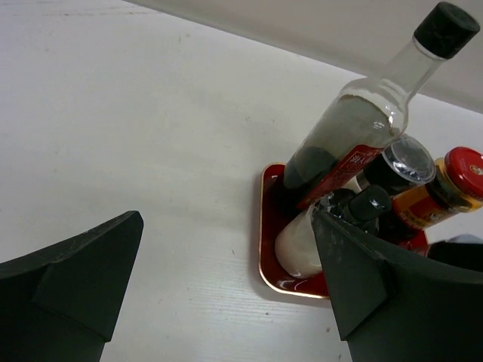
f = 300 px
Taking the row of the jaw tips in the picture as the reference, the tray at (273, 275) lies below it.
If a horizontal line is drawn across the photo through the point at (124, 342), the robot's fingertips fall above it.
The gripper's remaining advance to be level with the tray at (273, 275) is 4.7 centimetres.
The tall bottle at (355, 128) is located 15.7 centimetres from the end effector's fingertips.
